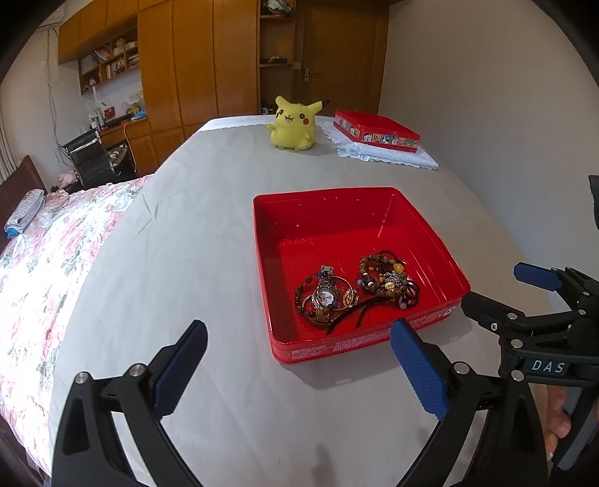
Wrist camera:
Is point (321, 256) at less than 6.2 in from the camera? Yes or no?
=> no
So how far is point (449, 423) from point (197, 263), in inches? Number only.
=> 14
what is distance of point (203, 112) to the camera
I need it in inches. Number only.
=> 65
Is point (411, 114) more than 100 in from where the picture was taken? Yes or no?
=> no
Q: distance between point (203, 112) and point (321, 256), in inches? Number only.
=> 80
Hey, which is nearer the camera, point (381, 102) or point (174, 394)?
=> point (174, 394)
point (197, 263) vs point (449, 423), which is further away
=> point (197, 263)
